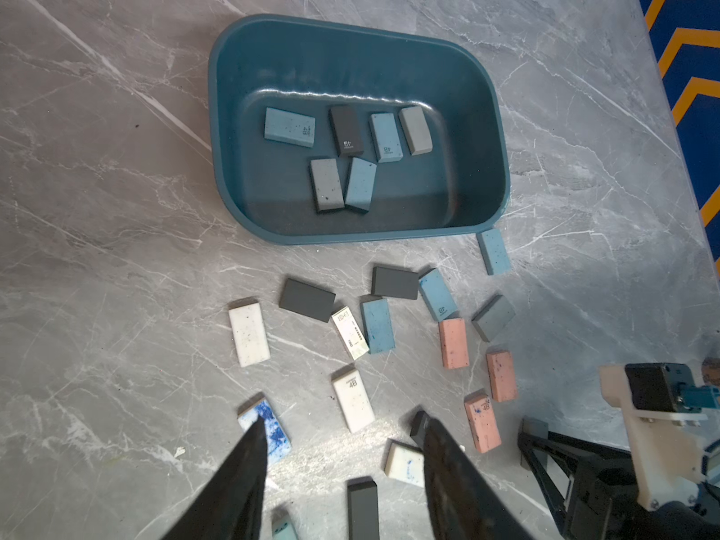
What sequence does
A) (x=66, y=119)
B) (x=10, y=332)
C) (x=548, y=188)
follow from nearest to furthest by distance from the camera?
(x=10, y=332) < (x=66, y=119) < (x=548, y=188)

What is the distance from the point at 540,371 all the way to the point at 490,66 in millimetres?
342

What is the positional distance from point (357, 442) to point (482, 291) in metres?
0.190

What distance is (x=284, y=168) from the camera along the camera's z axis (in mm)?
273

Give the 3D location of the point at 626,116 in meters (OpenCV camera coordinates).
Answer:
(0.380, -0.206, 0.445)

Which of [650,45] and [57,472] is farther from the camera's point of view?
[650,45]

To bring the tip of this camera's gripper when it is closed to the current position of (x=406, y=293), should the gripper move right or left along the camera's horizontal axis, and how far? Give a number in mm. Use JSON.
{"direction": "right", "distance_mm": 47}

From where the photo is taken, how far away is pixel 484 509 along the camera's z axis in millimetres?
64

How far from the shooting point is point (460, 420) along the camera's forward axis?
0.304 meters

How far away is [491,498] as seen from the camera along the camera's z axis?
0.067 metres

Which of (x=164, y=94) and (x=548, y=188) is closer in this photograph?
(x=164, y=94)

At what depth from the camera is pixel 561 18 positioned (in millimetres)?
428

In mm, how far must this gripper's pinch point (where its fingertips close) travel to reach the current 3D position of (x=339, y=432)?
190

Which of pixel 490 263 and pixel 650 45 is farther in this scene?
pixel 650 45

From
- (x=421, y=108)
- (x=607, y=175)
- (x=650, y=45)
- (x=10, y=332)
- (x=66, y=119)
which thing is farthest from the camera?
(x=650, y=45)

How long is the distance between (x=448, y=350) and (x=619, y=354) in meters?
0.247

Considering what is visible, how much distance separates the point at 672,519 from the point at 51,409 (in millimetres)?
430

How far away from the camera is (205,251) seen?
24.8cm

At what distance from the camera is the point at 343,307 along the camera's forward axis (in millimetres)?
280

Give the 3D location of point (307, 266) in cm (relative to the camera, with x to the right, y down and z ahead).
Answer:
(-4.9, -0.3, 27.3)

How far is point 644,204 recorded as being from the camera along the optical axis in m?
0.433

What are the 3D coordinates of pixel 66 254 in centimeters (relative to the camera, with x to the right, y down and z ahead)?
(-21.9, -1.1, 21.7)

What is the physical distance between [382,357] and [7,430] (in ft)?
0.904

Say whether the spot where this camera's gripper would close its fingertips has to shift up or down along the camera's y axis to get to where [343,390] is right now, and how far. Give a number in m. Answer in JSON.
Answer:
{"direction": "down", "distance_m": 0.048}

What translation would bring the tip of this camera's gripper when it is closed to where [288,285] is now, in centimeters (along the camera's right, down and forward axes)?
(-5.8, -3.6, 16.1)

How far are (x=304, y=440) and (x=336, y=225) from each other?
0.178 meters

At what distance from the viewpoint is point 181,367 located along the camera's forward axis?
0.233m
